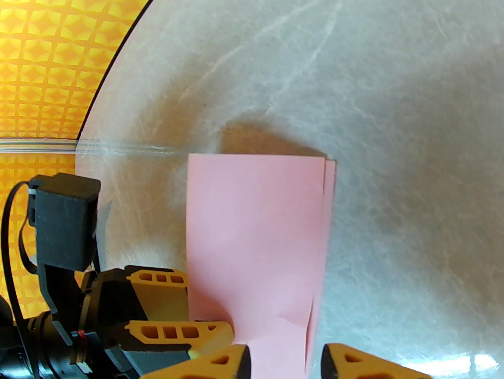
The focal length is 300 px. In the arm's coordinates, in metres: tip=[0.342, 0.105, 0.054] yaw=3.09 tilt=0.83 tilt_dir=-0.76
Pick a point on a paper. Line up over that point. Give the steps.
Paper: at (259, 212)
Spot straight below the gripper: (356, 306)
Error right in the image: about -0.053 m
Error up in the image: about 0.045 m
Image right, in the arm's axes = (cos(yaw), sin(yaw)) = (cos(3.09), sin(3.09)) = (-0.999, 0.052)
Image up, in the arm's axes = (-sin(yaw), cos(yaw)) = (-0.052, -0.999)
Move = error right * image right + error up * image up = -0.053 * (-0.999, 0.052) + 0.045 * (-0.052, -0.999) = (0.051, -0.048) m
New position = tip + move = (0.342, 0.105) + (0.051, -0.048) = (0.393, 0.057) m
Distance to move = sqrt(0.051^2 + (-0.048)^2) = 0.070 m
Lined up to begin with (within 0.02 m)? 0.070 >= 0.02, so no
